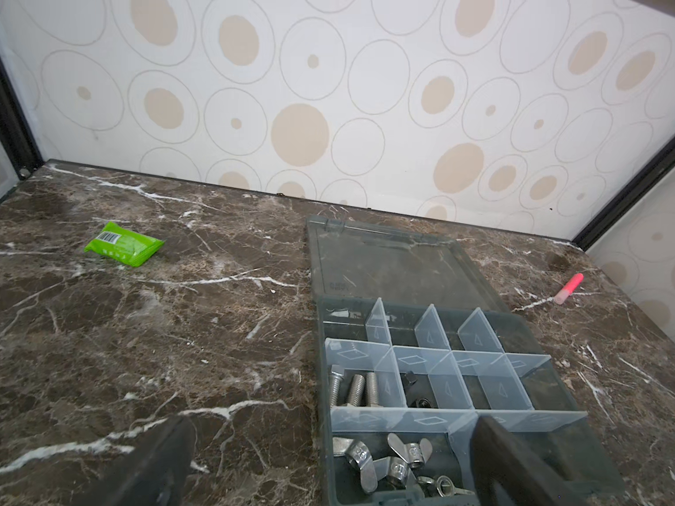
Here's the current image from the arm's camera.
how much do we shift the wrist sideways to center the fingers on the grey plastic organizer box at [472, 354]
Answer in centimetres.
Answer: right: 16.9 cm
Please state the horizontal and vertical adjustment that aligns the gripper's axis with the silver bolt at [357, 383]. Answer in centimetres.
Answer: right: 3.3 cm and down: 16.8 cm
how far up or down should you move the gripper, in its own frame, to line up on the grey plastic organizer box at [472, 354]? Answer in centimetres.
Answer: down: 15.5 cm
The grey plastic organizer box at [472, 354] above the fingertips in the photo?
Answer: yes
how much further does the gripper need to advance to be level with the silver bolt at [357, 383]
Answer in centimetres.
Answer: 17.6 cm
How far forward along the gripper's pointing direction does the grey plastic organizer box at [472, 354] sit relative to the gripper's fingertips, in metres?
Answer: 0.202 m
